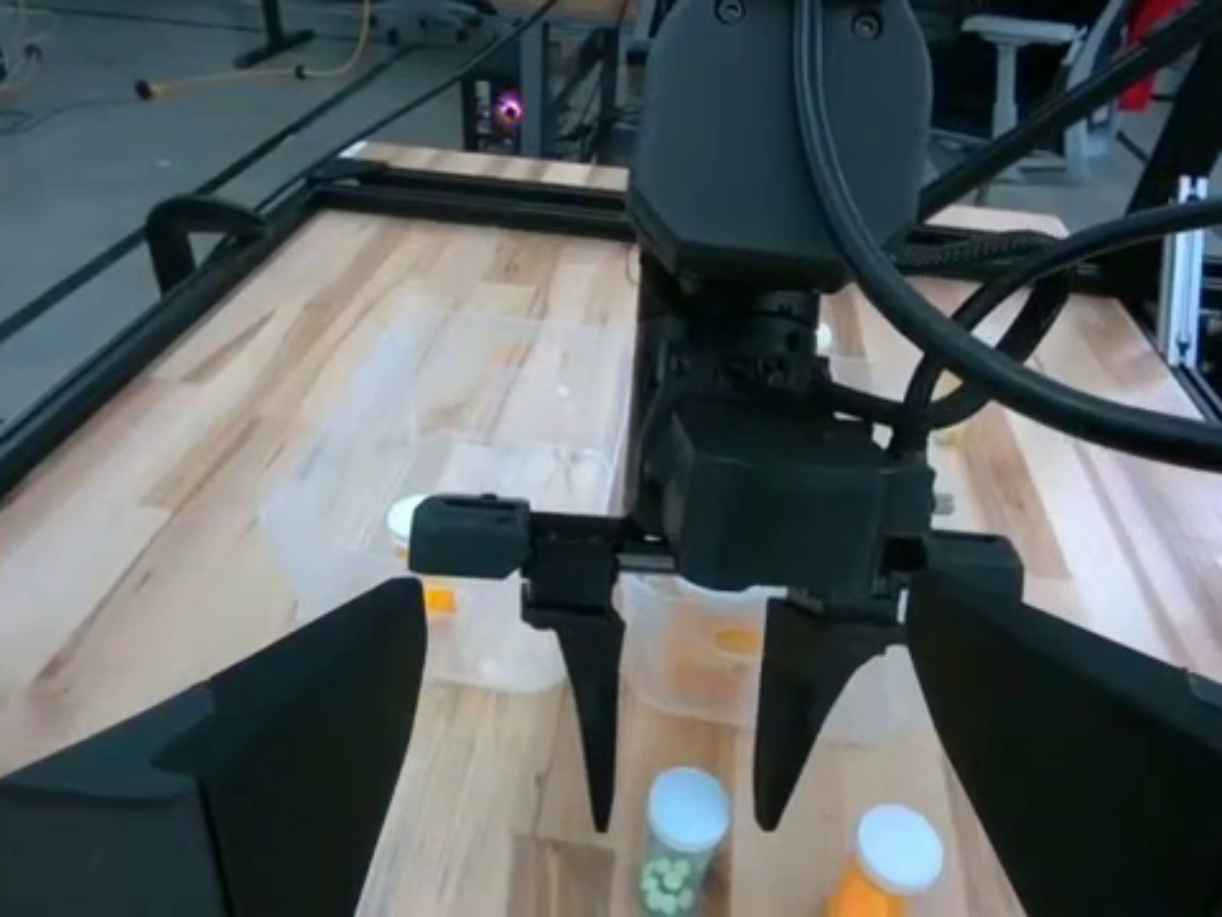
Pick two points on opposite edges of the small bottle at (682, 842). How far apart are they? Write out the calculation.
Actual size ~ 2.1 cm
Edge pixels: (650, 839), (715, 846)
Size in pixels = sqrt((715 - 650)**2 + (846 - 839)**2) = 65 px
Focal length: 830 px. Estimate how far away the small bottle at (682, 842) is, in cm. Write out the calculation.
Distance = focal length * actual size / size in pixels = 830 * 2.1 / 65 = 26.8 cm
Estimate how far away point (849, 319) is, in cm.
65.6
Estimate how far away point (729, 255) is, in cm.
17.2
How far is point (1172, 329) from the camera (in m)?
0.637
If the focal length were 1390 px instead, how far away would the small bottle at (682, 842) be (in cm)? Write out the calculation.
Distance = focal length * actual size / size in pixels = 1390 * 2.1 / 65 = 44.9 cm
